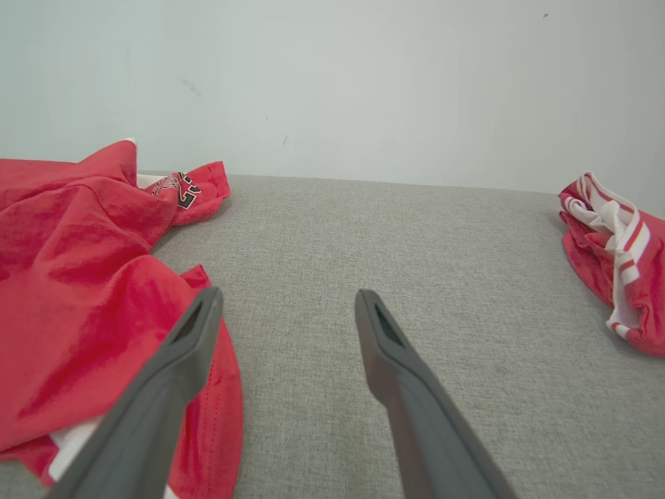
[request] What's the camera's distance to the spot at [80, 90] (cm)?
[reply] 54.4 cm.
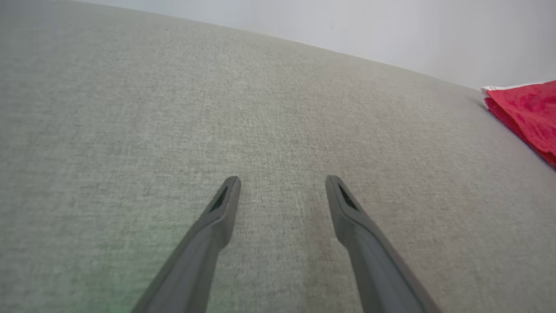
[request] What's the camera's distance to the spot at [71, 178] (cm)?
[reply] 8.5 cm.
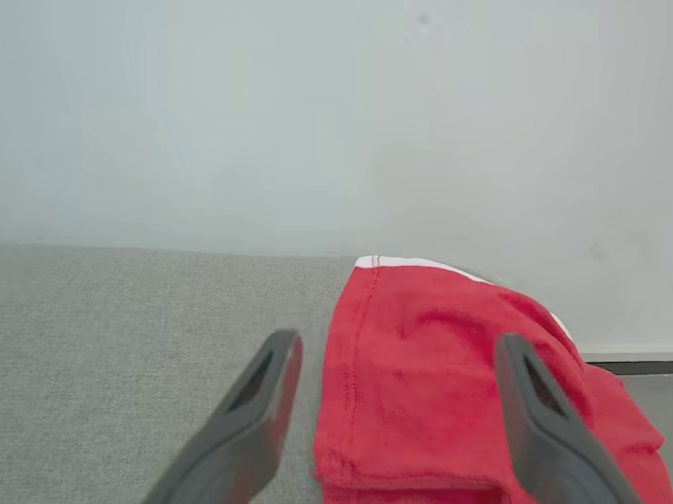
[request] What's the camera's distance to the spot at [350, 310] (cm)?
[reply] 29.0 cm.
